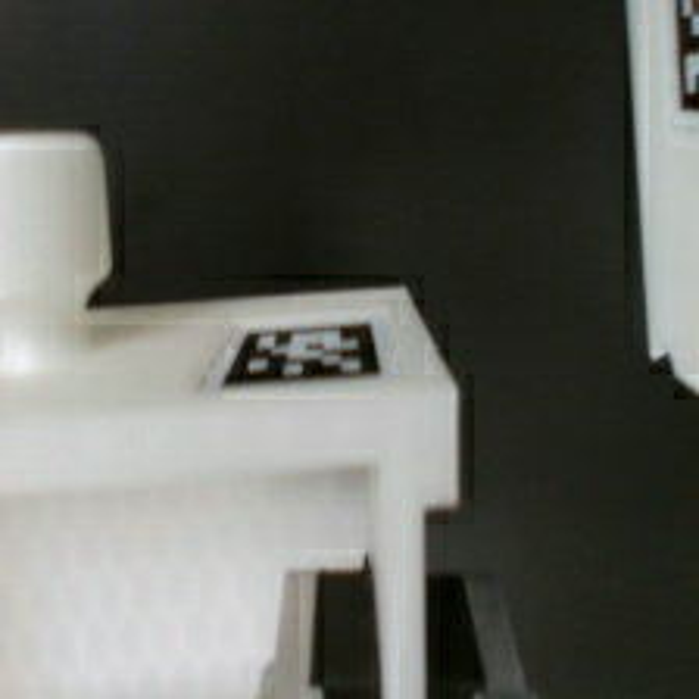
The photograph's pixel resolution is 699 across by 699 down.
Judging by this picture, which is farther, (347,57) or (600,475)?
(600,475)

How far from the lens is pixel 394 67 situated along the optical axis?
0.125 meters

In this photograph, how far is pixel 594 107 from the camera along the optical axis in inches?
5.25

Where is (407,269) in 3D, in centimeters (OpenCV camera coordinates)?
(1.4, -1.1, 13.3)

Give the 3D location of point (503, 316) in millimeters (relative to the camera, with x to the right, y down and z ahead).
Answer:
(42, -4, 139)

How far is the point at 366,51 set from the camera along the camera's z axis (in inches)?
4.87

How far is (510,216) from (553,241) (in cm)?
1.4

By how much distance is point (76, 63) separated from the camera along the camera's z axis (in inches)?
4.63

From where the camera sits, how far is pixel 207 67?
12.0cm

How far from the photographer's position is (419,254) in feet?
0.437

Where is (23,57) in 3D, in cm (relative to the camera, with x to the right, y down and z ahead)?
(-7.8, -3.8, 11.6)

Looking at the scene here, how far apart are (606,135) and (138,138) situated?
122 mm

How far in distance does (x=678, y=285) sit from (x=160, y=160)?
136mm

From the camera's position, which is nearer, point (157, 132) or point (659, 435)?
point (157, 132)

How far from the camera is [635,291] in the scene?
0.471 ft

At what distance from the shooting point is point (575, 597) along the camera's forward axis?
0.517ft

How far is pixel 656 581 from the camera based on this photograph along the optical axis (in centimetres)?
16.1

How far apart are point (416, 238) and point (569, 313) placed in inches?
1.86

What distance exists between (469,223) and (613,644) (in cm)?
9.6

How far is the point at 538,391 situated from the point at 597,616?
5.1 centimetres
